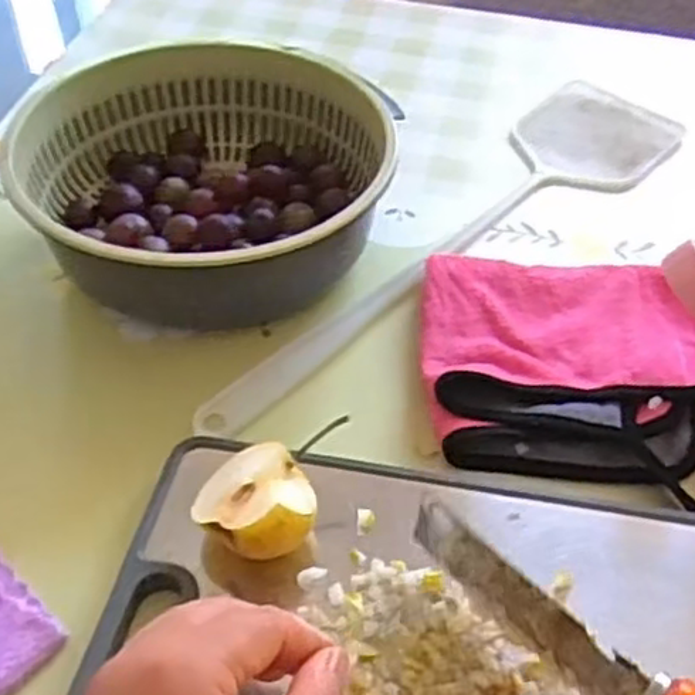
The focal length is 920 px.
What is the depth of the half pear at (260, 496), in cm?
42.4
